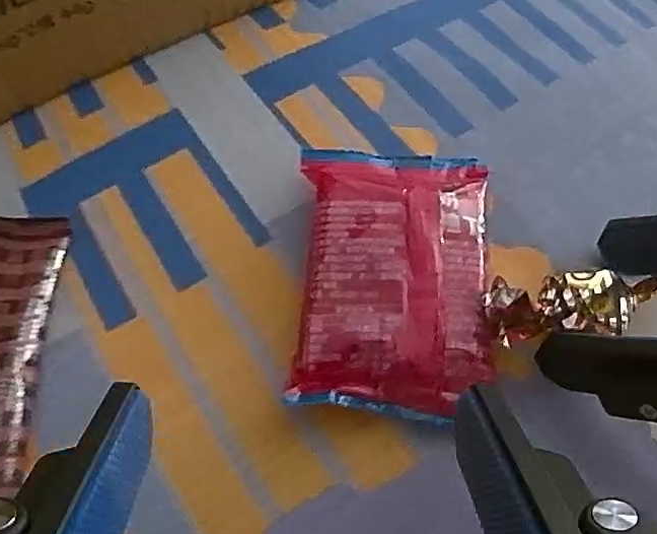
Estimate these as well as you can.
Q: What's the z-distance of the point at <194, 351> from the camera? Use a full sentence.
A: The estimated depth of the point at <194, 351> from the camera is 16.5 cm.
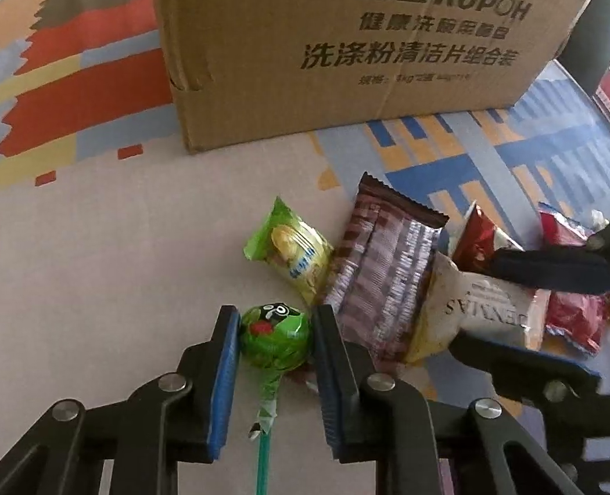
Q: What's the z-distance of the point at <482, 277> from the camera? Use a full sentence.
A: The estimated depth of the point at <482, 277> from the camera is 12.7 cm.
